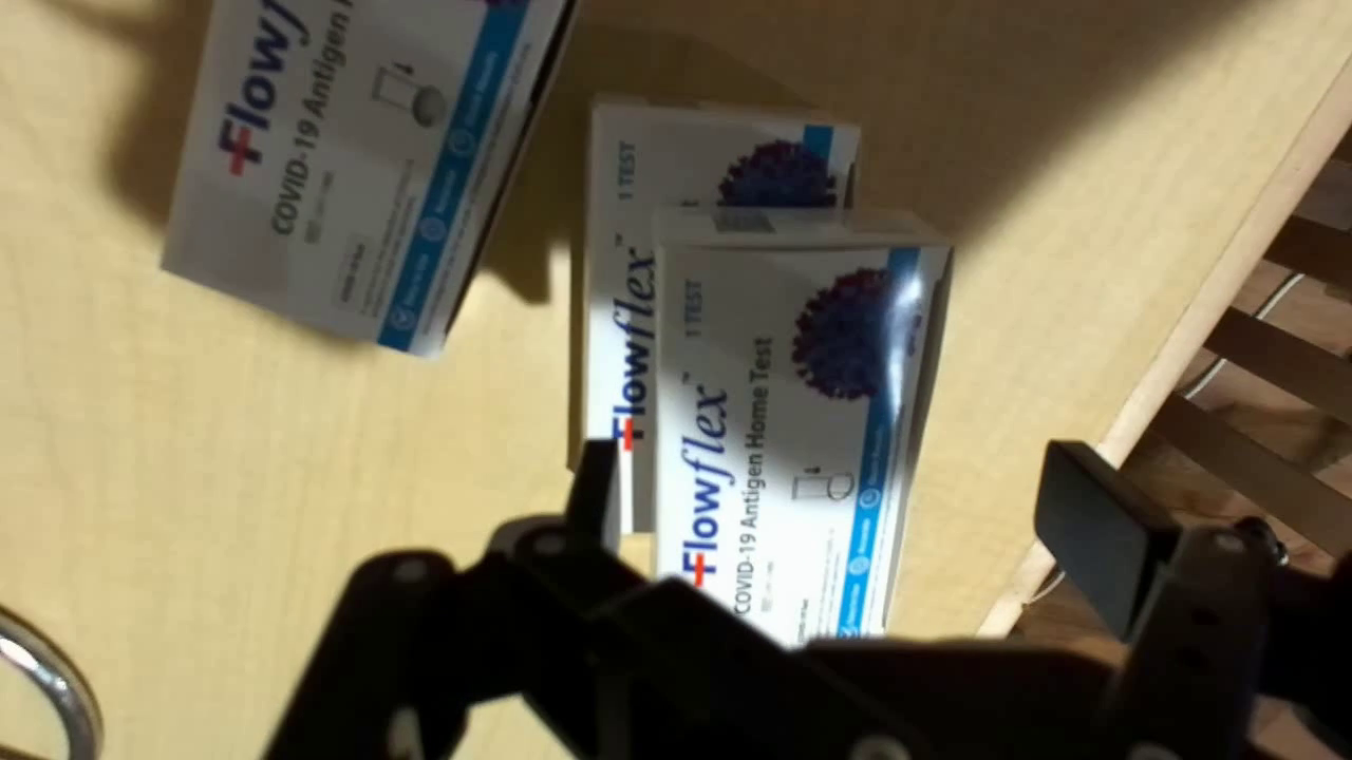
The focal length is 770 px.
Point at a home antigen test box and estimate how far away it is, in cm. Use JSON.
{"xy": [800, 297], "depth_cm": 16.6}
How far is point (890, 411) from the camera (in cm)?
18.1
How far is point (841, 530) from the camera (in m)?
0.197
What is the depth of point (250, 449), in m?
0.235
